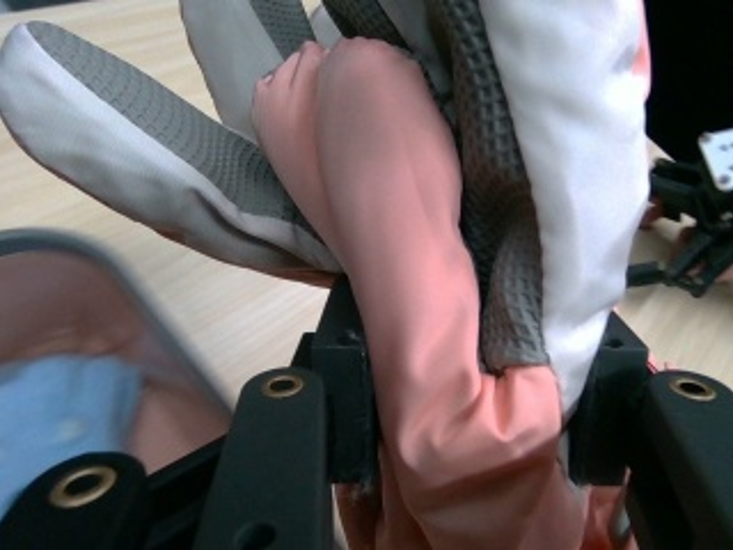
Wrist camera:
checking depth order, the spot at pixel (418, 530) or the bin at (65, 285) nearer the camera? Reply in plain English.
Looking at the spot at pixel (418, 530) and the bin at (65, 285), what sits nearer the lens is the spot at pixel (418, 530).
